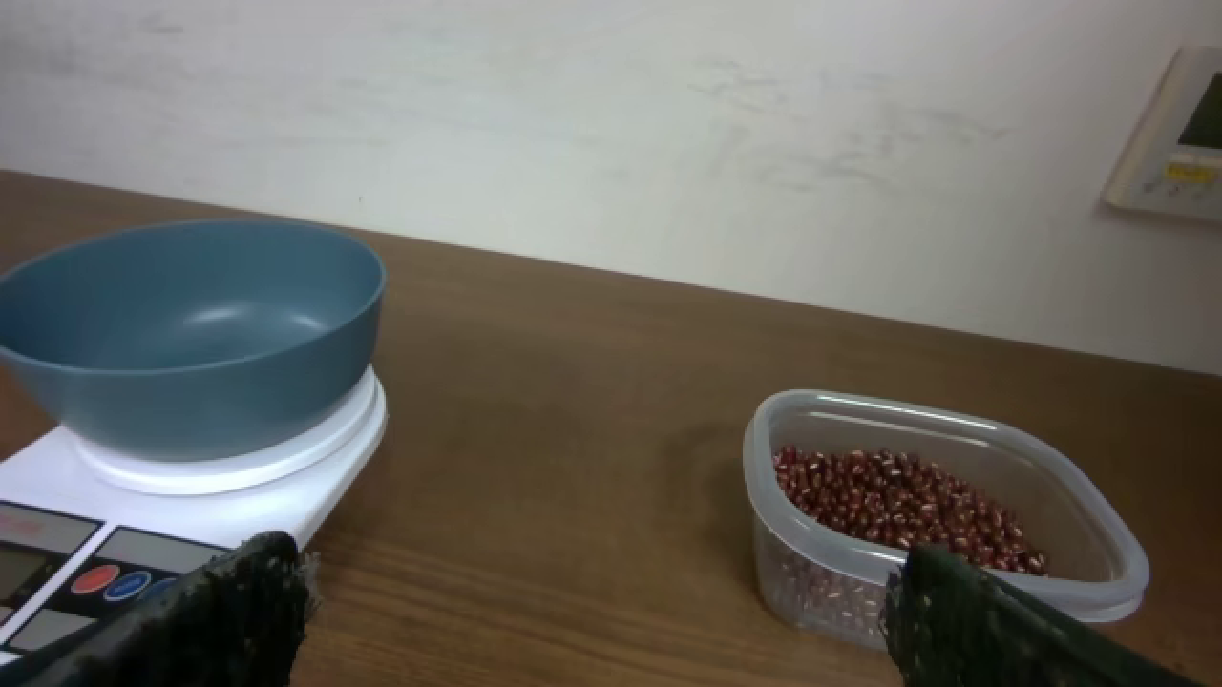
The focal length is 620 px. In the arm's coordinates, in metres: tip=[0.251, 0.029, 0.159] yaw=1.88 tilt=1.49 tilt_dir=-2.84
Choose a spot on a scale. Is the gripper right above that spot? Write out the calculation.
Scale: at (117, 521)
Going straight down, the gripper lands: below the image
Error right in the image ~ -0.203 m
Error up in the image ~ 0.133 m
Image right, in the arm's axes = (cos(yaw), sin(yaw)) = (cos(1.88), sin(1.88)) = (-0.304, 0.953)
Image up, in the arm's axes = (-sin(yaw), cos(yaw)) = (-0.953, -0.304)
Move = error right * image right + error up * image up = -0.203 * (-0.304, 0.953) + 0.133 * (-0.953, -0.304) = (-0.065, -0.234) m
Target = tip + move = (0.251, 0.029) + (-0.065, -0.234) = (0.186, -0.205) m
Length of the move = sqrt((-0.065)**2 + (-0.234)**2) = 0.243 m
Lined up (within 0.02 m)? 0.243 >= 0.02, so no
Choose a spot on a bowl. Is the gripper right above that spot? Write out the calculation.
Bowl: at (188, 327)
Going straight down, the gripper lands: below the image
Error right in the image ~ -0.238 m
Error up in the image ~ 0.258 m
Image right, in the arm's axes = (cos(yaw), sin(yaw)) = (cos(1.88), sin(1.88)) = (-0.304, 0.953)
Image up, in the arm's axes = (-sin(yaw), cos(yaw)) = (-0.953, -0.304)
Move = error right * image right + error up * image up = -0.238 * (-0.304, 0.953) + 0.258 * (-0.953, -0.304) = (-0.174, -0.305) m
Target = tip + move = (0.251, 0.029) + (-0.174, -0.305) = (0.077, -0.276) m
Length of the move = sqrt((-0.174)**2 + (-0.305)**2) = 0.351 m
Lined up (within 0.02 m)? 0.351 >= 0.02, so no
